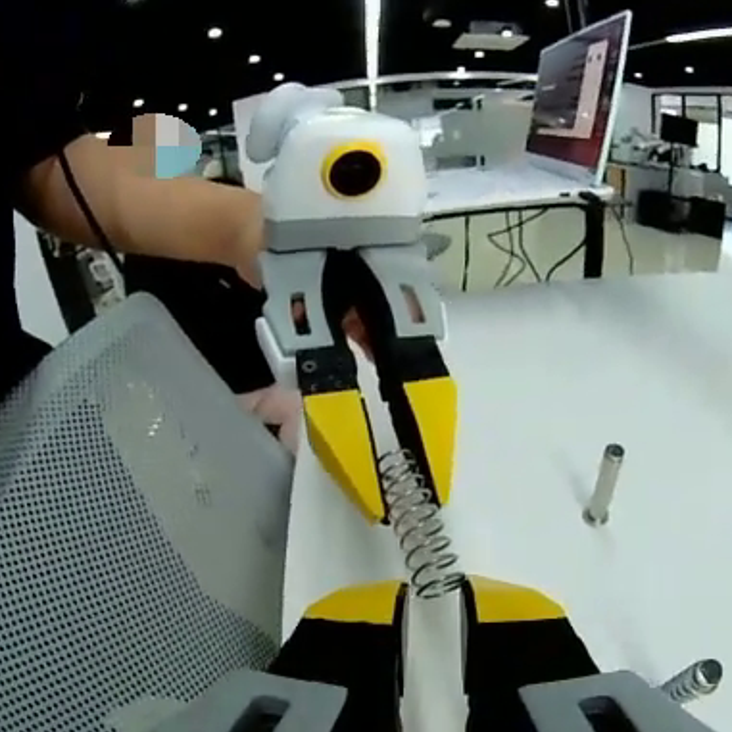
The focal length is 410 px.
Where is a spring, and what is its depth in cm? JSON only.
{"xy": [414, 515], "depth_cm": 12.8}
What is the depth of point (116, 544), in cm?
14.8
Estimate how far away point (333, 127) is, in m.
0.136
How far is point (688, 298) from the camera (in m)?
0.495
